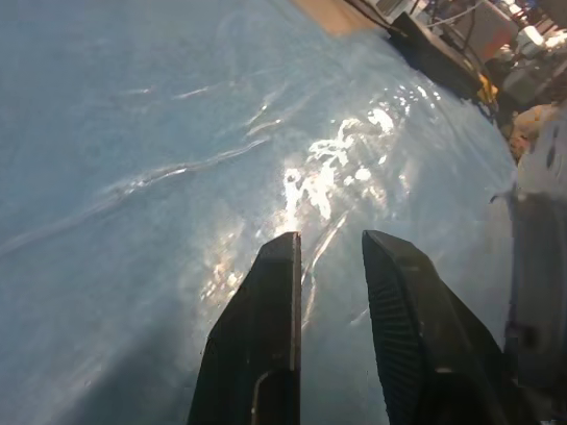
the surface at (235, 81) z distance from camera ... 23.8 cm
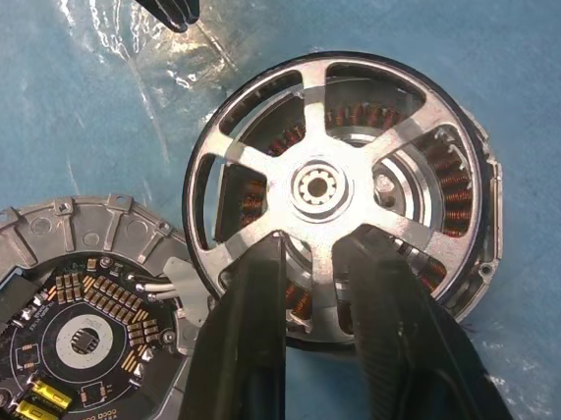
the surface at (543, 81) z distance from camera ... 13.9 cm
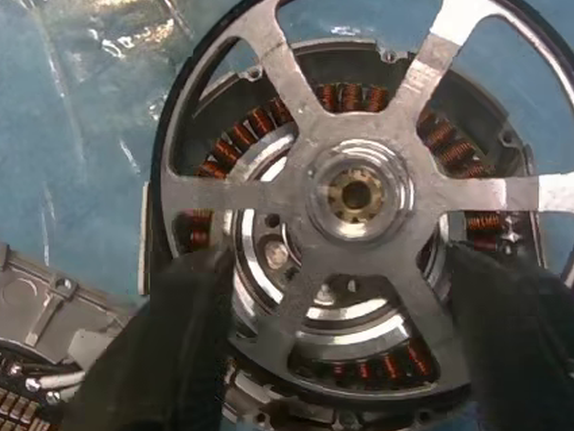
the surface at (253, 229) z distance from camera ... 11.5 cm
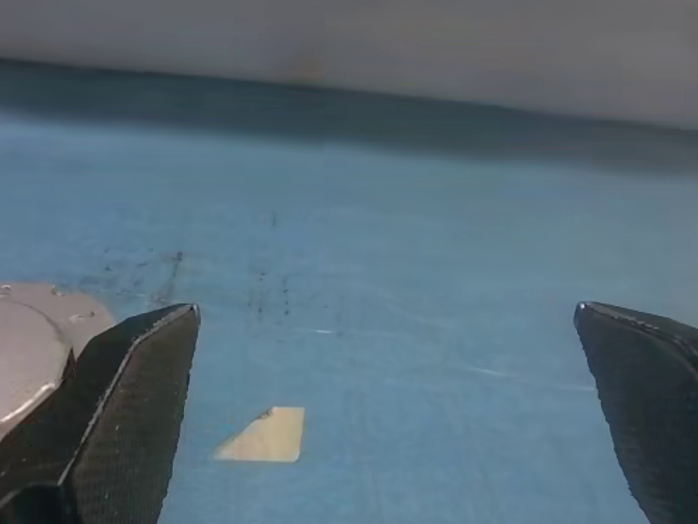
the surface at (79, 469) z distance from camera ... 5.9 cm
